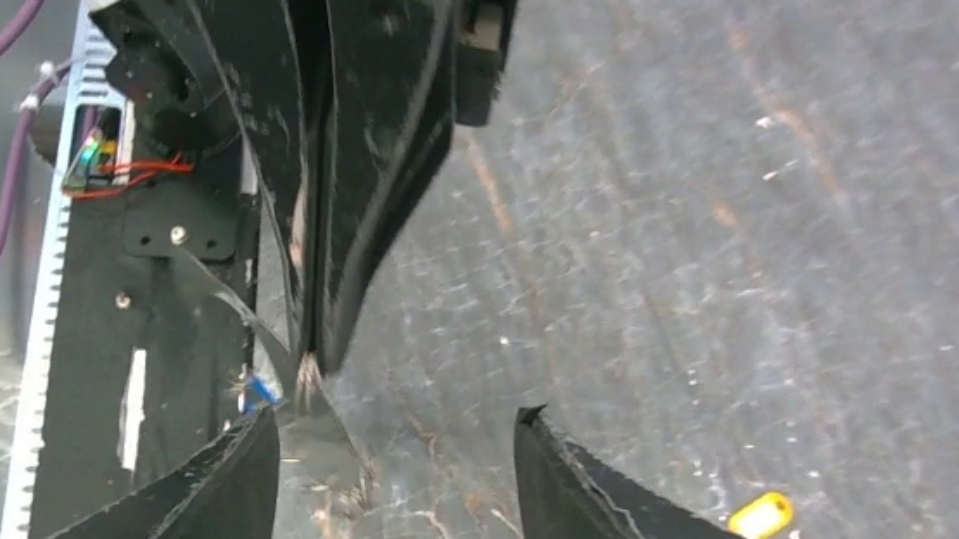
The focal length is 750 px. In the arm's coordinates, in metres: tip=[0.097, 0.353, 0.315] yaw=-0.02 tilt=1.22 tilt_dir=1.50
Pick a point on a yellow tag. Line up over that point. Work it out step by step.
Yellow tag: pixel (766, 515)
Going straight down, the gripper lands at: (319, 534)
Error right in the picture: about 0.284 m
Error up in the picture: about 0.016 m
Picture right, in the arm's axes = (cos(yaw), sin(yaw)) = (cos(-0.02), sin(-0.02)) = (1.000, -0.020)
Picture up, in the arm's axes = (-sin(yaw), cos(yaw)) = (0.020, 1.000)
Move = error right * picture right + error up * picture up = 0.284 * (1.000, -0.020) + 0.016 * (0.020, 1.000) = (0.284, 0.010) m
New position = tip + move = (0.097, 0.353) + (0.284, 0.010) = (0.381, 0.363) m
Distance to move = sqrt(0.284^2 + 0.010^2) = 0.284 m
Lined up already (within 0.02 m)? 0.284 >= 0.02, so no
